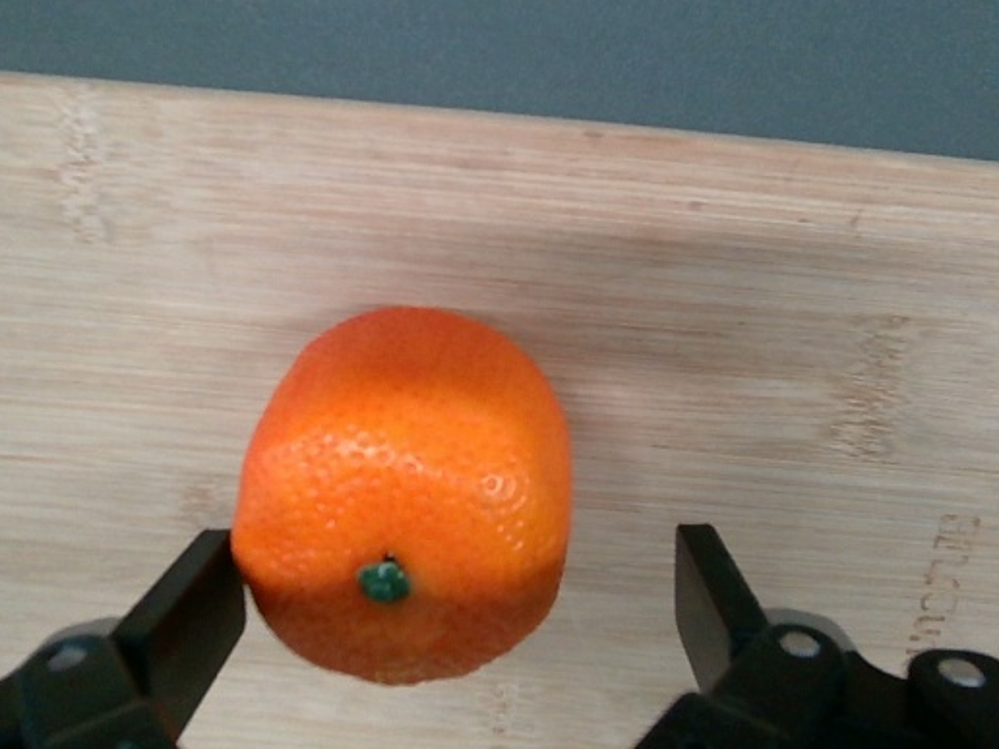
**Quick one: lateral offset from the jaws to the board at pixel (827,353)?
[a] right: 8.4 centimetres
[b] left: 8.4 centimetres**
[a]

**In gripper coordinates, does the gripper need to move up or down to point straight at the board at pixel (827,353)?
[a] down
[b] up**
[b]

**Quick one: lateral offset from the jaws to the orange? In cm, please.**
left: 0.7 centimetres

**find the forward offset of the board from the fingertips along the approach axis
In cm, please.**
1.3 centimetres

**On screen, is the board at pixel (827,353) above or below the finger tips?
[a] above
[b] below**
[a]

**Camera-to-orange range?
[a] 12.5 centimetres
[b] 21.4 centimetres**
[a]

